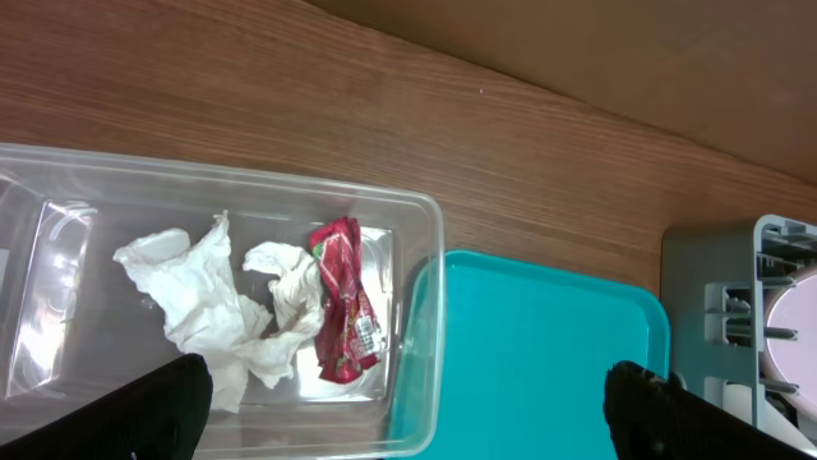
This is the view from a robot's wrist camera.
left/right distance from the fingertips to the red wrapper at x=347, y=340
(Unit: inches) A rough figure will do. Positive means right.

-2

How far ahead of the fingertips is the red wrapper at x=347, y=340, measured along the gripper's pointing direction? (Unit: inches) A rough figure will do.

8

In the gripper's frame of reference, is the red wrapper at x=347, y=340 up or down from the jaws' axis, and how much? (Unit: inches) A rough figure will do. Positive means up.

-6

